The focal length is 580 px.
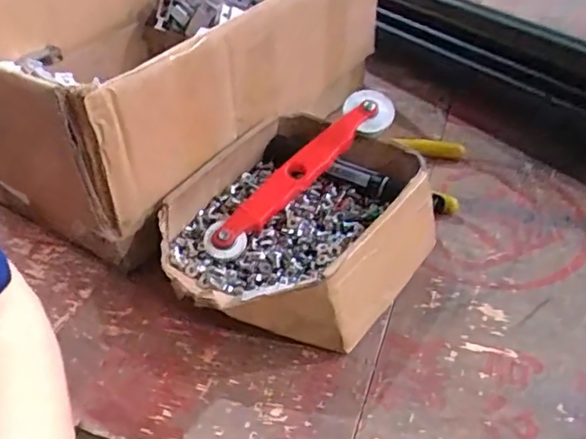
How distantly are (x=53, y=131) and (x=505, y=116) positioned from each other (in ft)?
1.482

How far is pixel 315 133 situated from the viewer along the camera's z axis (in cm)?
50.3

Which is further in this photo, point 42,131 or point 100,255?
point 100,255

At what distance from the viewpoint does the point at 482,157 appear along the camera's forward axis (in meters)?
0.575

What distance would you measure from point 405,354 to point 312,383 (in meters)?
0.068

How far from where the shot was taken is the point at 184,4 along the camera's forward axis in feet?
2.075

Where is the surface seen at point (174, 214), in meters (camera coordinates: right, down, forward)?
(-0.091, -0.004, 0.443)

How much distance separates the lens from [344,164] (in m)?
0.495

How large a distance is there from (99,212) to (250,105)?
0.165m

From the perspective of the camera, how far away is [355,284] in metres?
0.388

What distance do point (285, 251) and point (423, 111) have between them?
11.18 inches

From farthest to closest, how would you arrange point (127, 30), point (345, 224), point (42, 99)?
point (127, 30) → point (345, 224) → point (42, 99)

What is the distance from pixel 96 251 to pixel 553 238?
375mm

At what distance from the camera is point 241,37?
445mm

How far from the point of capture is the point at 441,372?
0.386 meters

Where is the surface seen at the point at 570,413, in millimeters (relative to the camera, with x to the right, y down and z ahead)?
(172, 120, 358)

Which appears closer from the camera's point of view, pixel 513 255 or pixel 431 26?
pixel 513 255

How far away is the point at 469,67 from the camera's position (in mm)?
624

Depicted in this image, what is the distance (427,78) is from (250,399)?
46.2 cm

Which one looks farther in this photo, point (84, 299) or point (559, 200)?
point (559, 200)

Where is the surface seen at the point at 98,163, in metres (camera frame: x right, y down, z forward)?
(-0.130, -0.037, 0.384)

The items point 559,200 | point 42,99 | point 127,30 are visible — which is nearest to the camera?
point 42,99

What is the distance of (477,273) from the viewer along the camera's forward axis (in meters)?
0.452
